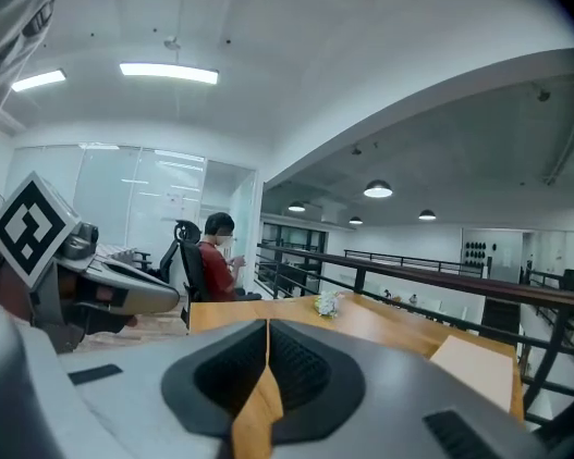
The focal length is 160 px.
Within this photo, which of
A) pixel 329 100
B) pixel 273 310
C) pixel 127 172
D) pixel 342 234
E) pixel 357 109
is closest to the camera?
pixel 273 310

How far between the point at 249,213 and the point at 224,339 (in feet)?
9.295

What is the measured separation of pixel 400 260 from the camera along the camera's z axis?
16.788ft

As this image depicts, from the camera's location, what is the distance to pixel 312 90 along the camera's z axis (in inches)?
76.22

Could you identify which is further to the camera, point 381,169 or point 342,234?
point 342,234

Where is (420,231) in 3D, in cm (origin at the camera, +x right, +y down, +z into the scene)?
(436.0, 0.8, 464.8)

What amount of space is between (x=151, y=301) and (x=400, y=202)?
625.5 centimetres

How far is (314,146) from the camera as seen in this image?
5.926 feet

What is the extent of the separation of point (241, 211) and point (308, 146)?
1857 millimetres

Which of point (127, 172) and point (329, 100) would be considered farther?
point (127, 172)

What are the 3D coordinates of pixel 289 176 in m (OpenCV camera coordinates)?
(0.044, -0.860, 2.625)

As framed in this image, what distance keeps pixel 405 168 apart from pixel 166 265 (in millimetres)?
5081

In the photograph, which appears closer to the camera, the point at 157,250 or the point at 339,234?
the point at 157,250

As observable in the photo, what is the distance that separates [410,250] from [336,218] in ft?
9.199

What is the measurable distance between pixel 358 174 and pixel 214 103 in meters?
3.694

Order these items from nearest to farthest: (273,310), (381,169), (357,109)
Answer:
1. (273,310)
2. (357,109)
3. (381,169)

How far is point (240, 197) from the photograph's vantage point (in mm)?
3317

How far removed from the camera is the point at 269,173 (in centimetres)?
288.5

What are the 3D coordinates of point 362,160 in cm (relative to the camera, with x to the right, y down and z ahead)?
(172.7, -157.2, 350.3)

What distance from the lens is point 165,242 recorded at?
2.172 m

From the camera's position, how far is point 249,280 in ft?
8.900

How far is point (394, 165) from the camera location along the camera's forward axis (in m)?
3.404

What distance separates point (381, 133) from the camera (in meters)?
2.562
